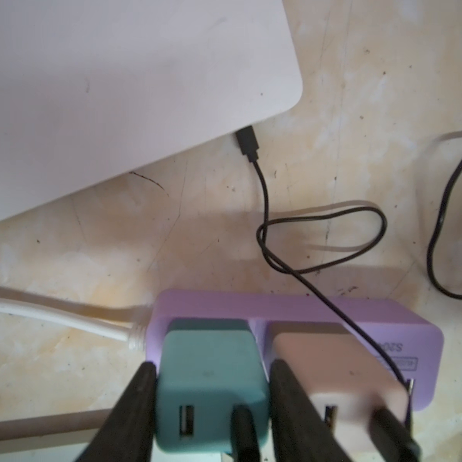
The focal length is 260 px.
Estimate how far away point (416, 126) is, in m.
0.15
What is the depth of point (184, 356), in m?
0.10
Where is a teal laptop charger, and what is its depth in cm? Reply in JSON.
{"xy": [210, 384], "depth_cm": 8.5}
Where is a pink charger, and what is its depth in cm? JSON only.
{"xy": [337, 367], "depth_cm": 9.8}
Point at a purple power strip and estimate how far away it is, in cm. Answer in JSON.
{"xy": [278, 305], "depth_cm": 14.3}
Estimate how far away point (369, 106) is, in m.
0.15
